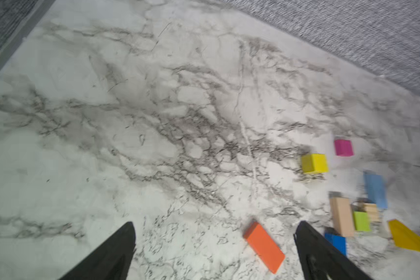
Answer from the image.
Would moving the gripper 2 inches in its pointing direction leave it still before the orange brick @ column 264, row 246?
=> yep
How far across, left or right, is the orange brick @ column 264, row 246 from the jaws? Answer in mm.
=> 76 millimeters right
